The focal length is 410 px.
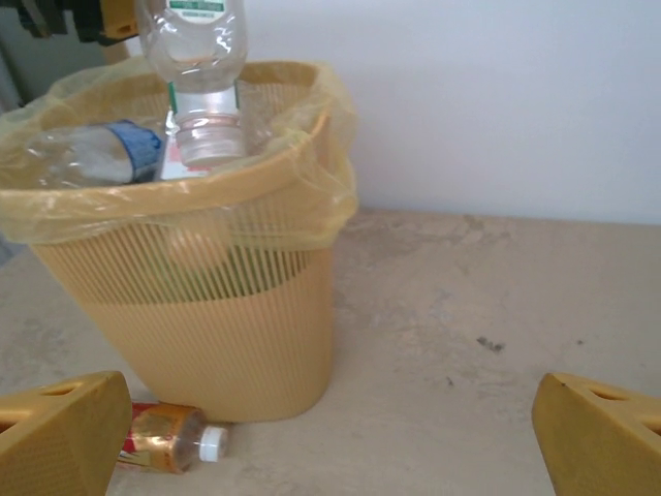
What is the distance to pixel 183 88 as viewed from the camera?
0.239 meters

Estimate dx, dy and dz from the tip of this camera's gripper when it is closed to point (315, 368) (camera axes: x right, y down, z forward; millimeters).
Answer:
(-13, 90, 314)

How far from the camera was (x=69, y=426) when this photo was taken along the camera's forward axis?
0.075 m

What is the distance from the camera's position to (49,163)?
0.303 m

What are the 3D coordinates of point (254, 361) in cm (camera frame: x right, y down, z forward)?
(-6.5, 10.3, 36.1)

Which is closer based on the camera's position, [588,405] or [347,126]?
[588,405]

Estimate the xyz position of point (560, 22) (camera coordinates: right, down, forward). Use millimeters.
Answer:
(286, -275, 497)

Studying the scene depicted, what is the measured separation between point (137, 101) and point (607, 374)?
1.901ft

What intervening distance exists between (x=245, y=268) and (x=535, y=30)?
0.483m

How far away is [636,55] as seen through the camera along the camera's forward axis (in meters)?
0.497

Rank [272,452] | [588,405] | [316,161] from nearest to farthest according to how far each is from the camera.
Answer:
[588,405] < [316,161] < [272,452]

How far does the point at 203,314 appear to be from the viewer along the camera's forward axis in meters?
0.314

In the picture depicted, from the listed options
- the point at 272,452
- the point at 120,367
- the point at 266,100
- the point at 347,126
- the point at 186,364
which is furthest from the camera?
the point at 120,367

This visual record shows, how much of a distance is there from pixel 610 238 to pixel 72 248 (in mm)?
682

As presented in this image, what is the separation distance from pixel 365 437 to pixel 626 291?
0.389m

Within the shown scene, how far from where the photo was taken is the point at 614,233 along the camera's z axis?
0.611 m

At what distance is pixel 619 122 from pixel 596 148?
4.2 cm

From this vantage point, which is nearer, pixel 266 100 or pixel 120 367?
pixel 266 100

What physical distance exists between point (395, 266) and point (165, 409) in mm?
355

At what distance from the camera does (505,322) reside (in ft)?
1.647

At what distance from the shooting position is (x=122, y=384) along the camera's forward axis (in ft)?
0.307

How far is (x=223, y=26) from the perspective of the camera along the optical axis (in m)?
0.231

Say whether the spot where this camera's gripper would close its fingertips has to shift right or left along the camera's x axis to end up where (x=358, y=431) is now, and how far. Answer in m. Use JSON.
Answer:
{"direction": "right", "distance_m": 0.031}

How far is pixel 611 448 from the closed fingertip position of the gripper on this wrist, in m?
0.054

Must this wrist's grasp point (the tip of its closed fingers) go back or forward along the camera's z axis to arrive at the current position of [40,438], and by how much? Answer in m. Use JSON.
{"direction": "back", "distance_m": 0.026}

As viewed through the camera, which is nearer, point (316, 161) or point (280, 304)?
point (316, 161)

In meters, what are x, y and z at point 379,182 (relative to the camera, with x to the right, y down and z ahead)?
(0.090, -0.110, 0.708)
